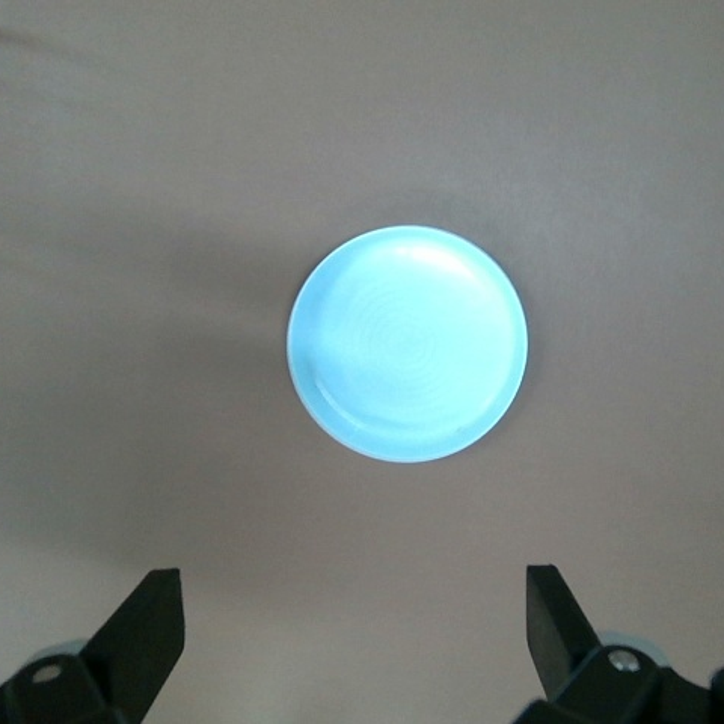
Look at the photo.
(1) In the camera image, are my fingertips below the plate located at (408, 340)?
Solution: Yes.
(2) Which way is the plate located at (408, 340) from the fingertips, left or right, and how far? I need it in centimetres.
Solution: Around 2.6 cm to the right.
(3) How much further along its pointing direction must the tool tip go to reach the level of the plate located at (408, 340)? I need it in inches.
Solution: About 12.1 in.
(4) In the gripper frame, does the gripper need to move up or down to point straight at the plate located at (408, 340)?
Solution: Move up.
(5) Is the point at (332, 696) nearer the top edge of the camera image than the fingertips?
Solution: No.
